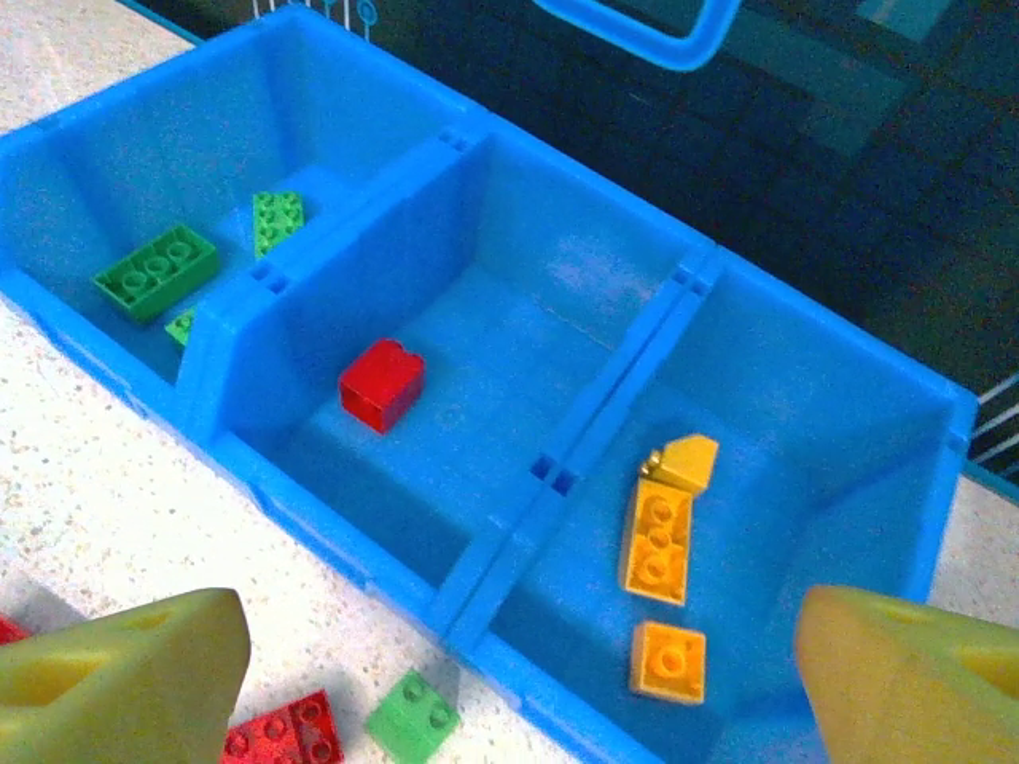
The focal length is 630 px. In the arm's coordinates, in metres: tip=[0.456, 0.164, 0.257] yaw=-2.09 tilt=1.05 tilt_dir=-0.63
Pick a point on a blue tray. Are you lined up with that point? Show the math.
Blue tray: pixel (589, 333)
Spot straight below the gripper: (429, 733)
Error right in the picture ≈ 0.093 m
Error up in the picture ≈ 0.242 m
Picture right, in the arm's axes = (cos(yaw), sin(yaw)) = (cos(-2.09), sin(-2.09)) = (-0.496, -0.868)
Picture up, in the arm's axes = (-sin(yaw), cos(yaw)) = (0.868, -0.496)
Move = error right × picture right + error up × picture up = 0.093 × (-0.496, -0.868) + 0.242 × (0.868, -0.496) = (0.164, -0.201) m
Goal = tip + move = (0.456, 0.164) + (0.164, -0.201) = (0.620, -0.037) m
Distance to move = √(0.164² + (-0.201)²) = 0.259 m
Lined up (within 0.02 m)? 0.259 ≥ 0.02, so no
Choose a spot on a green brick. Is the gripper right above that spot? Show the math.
Green brick: pixel (175, 263)
Spot straight below the gripper: (429, 733)
Error right in the picture ≈ -0.174 m
Error up in the picture ≈ 0.253 m
Picture right, in the arm's axes = (cos(yaw), sin(yaw)) = (cos(-2.09), sin(-2.09)) = (-0.496, -0.868)
Picture up, in the arm's axes = (-sin(yaw), cos(yaw)) = (0.868, -0.496)
Move = error right × picture right + error up × picture up = -0.174 × (-0.496, -0.868) + 0.253 × (0.868, -0.496) = (0.306, 0.026) m
Goal = tip + move = (0.456, 0.164) + (0.306, 0.026) = (0.762, 0.190) m
Distance to move = √(0.306² + 0.026²) = 0.307 m
Lined up (within 0.02 m)? 0.307 ≥ 0.02, so no
